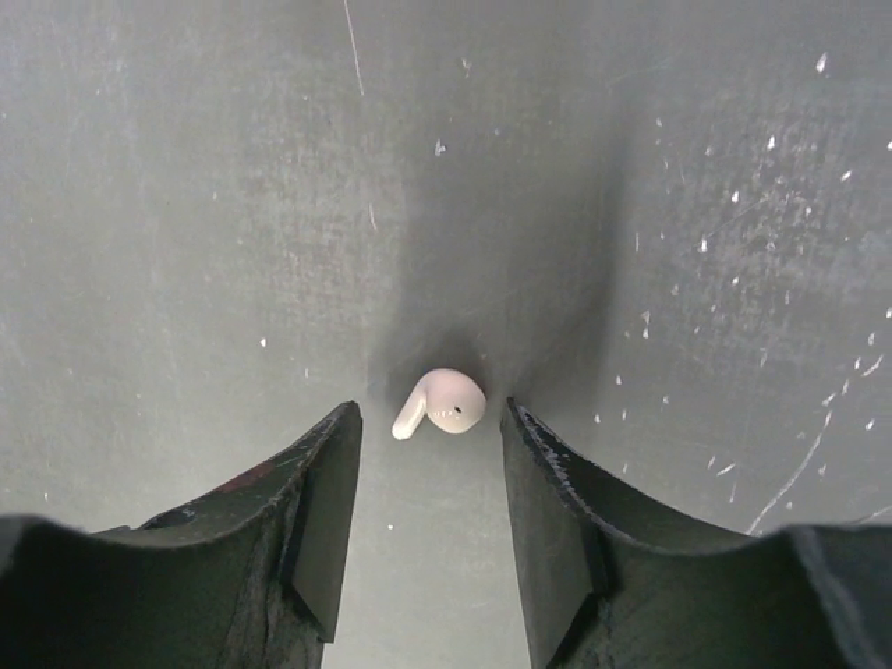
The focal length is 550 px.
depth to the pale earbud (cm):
15
